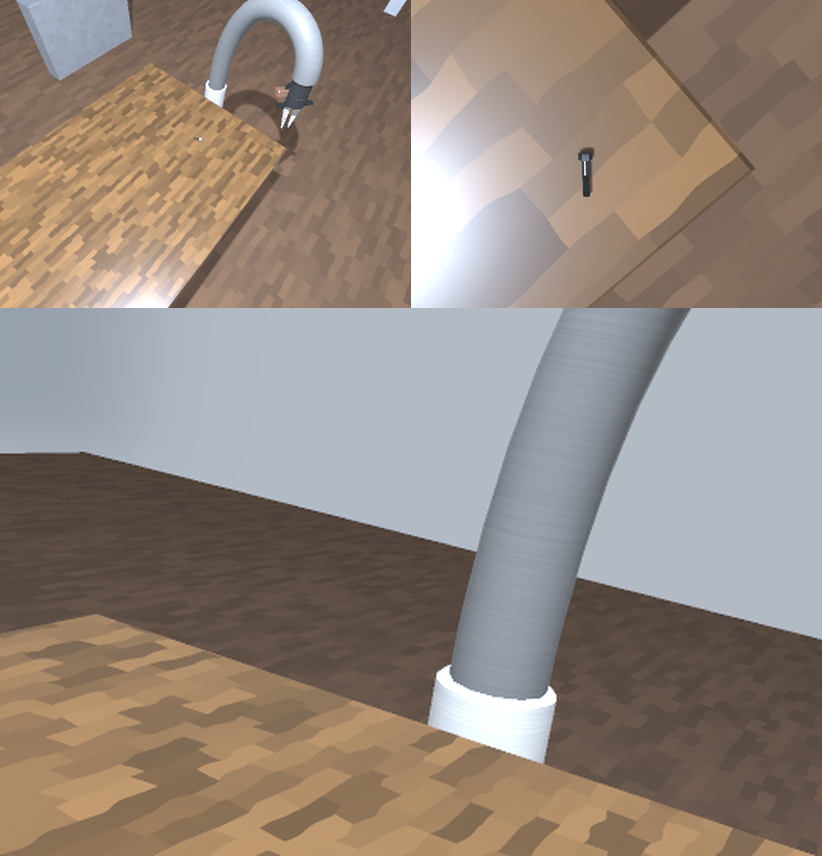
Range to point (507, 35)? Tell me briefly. Approximately 230mm.
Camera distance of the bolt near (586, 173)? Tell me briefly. Roughly 239mm.
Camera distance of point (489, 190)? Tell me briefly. Roughly 241mm from the viewpoint.
